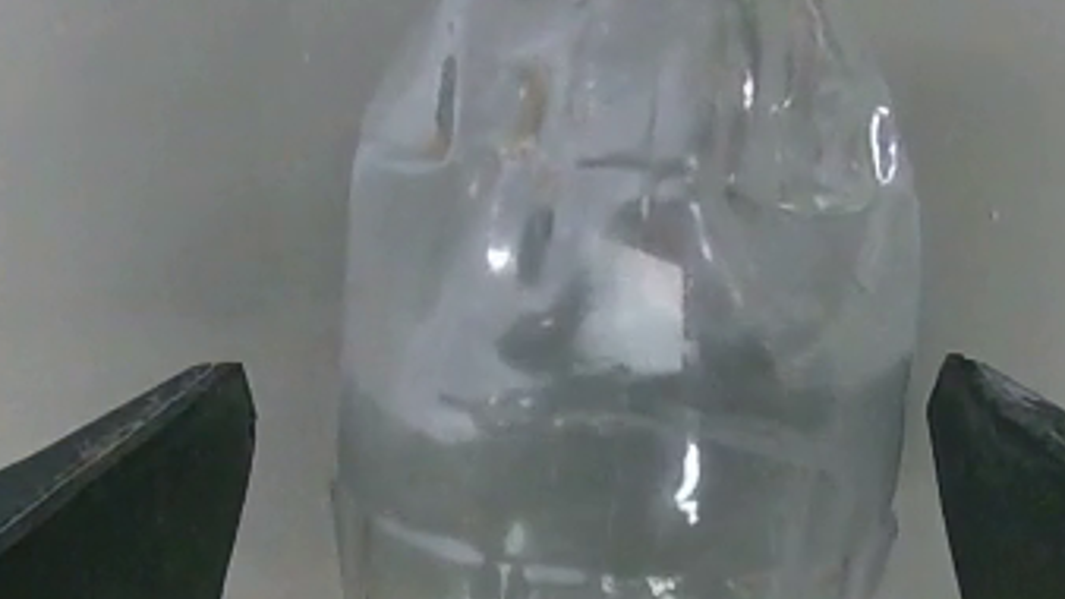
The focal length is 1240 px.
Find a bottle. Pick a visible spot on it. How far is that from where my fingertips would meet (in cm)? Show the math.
Where the fingertips would meet: at (585, 397), depth ≈ 14.9 cm
Bottle: at (634, 275), depth ≈ 11.7 cm
Forward = object depth - fingertip depth = 11.7 - 14.9 = -3.2 cm
Right of the fingertips ≈ 0.5 cm
Down from the fingertips ≈ -1.6 cm
Total distance = √(forward² + right² + down²) = √((-3.2)² + 0.5² + (-1.6)²) = 3.6 cm
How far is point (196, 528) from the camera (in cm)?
13.1
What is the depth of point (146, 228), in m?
0.17
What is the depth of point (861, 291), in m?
0.13
